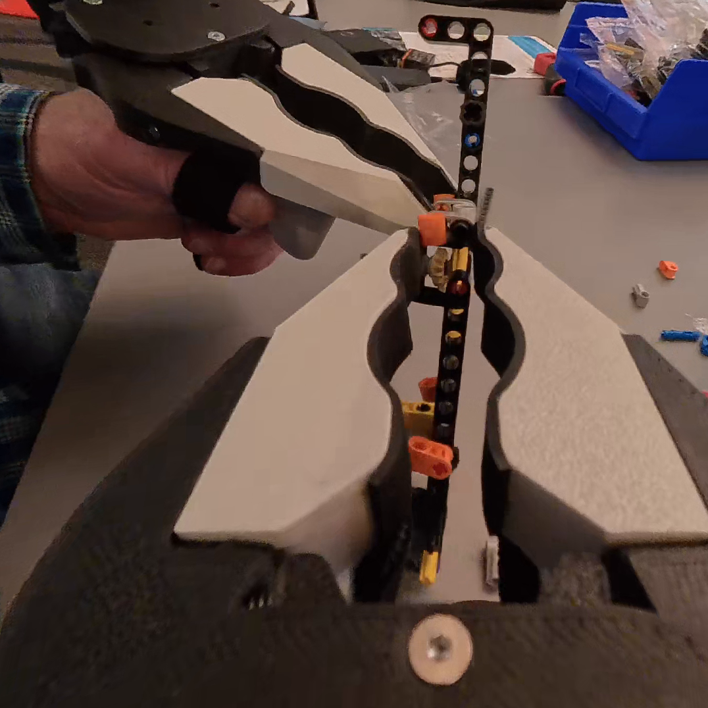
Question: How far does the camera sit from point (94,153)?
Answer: ~8.7 inches

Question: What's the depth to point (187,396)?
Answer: ~11.1 inches

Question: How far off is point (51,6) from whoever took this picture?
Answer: ~7.6 inches

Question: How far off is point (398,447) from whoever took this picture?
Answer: ~3.0 inches

